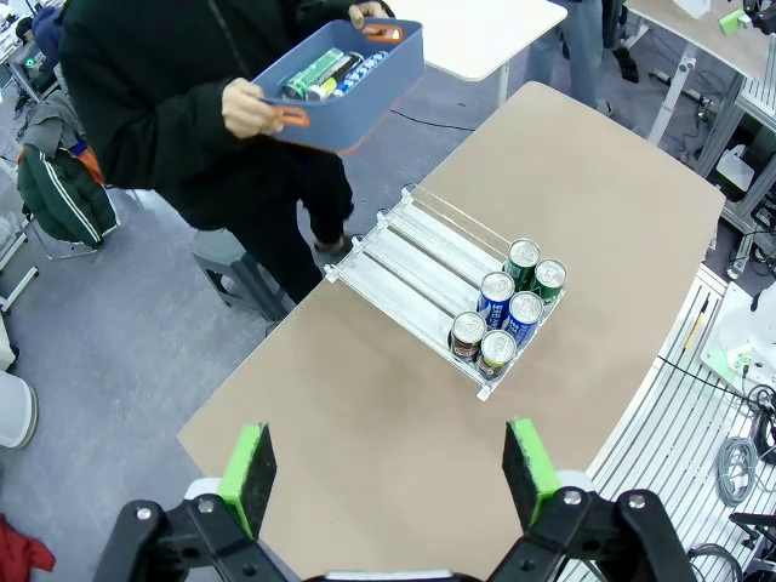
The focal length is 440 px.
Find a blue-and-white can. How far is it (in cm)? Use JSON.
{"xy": [497, 290], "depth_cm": 64.1}
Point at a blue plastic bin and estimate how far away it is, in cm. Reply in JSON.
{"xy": [332, 124], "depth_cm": 60.4}
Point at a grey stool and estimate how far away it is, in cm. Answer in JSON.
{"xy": [220, 254], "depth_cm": 146.8}
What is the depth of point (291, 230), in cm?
114.9
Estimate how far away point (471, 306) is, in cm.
78.1
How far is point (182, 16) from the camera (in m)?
0.534
